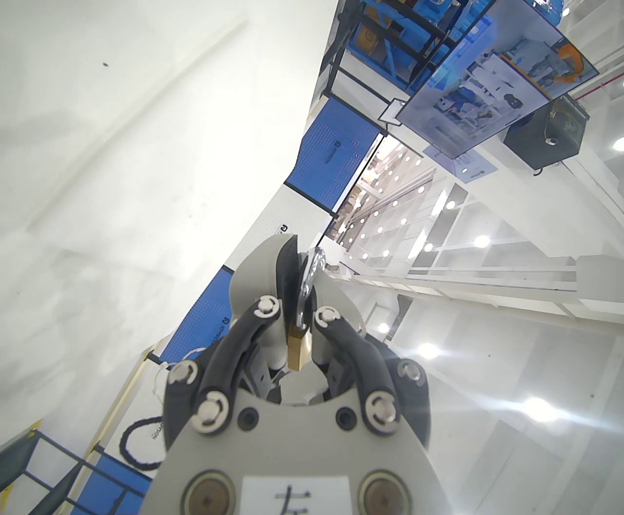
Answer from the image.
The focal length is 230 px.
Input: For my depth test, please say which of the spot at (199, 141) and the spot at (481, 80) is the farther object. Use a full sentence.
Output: Between the spot at (199, 141) and the spot at (481, 80), the object deeper in the scene is the spot at (481, 80).
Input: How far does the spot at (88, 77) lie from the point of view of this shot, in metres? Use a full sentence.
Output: From the viewpoint of this photo, the spot at (88, 77) is 0.094 metres away.
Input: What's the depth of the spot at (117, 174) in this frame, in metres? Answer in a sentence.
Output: The distance from the camera to the spot at (117, 174) comes out to 0.145 metres.
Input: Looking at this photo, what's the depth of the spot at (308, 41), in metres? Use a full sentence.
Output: The z-distance from the camera to the spot at (308, 41) is 0.259 metres.
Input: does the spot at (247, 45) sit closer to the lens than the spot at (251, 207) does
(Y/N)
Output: Y.
